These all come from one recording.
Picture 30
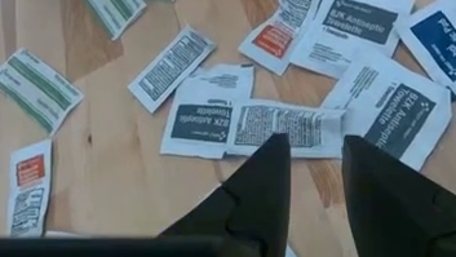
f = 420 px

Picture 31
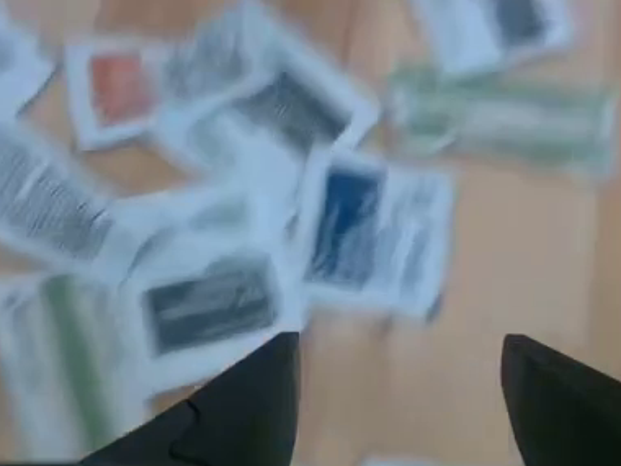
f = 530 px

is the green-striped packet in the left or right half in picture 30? left
